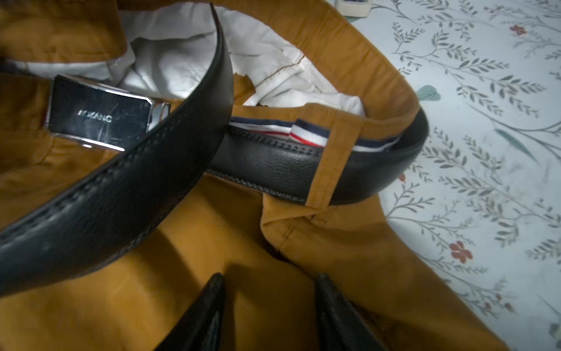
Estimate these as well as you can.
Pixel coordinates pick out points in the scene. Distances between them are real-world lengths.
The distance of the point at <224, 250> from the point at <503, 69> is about 314 mm.
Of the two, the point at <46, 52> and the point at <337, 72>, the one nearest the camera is the point at <46, 52>.
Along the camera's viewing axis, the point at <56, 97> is 114 mm out.
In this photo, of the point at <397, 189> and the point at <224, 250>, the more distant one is the point at <397, 189>.
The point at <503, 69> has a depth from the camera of 203 mm.
